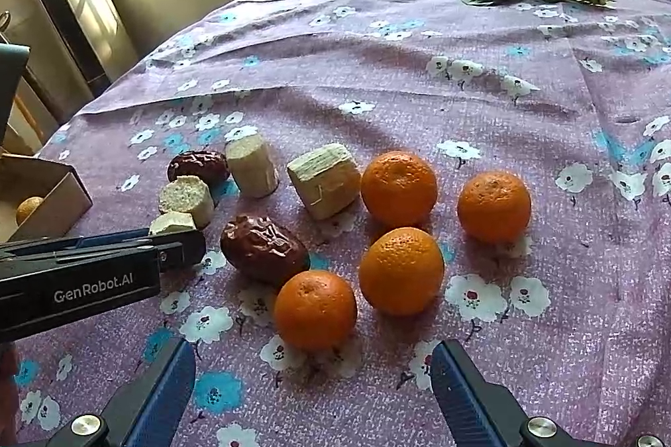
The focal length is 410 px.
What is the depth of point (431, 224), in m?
0.191
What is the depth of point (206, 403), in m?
0.160
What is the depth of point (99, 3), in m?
1.524
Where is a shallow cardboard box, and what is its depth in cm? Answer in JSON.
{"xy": [13, 177], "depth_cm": 38.1}
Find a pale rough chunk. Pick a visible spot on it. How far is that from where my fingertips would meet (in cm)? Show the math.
Where the fingertips would meet: at (315, 348), depth ≈ 12.9 cm
Pale rough chunk: at (326, 177), depth ≈ 19.8 cm
Ahead = object depth − fingertip depth = 19.8 − 12.9 = 6.9 cm
Right of the fingertips ≈ 0.6 cm
Down from the fingertips ≈ -6.5 cm
Total distance = √(ahead² + right² + down²) = √(6.9² + 0.6² + (-6.5)²) = 9.5 cm
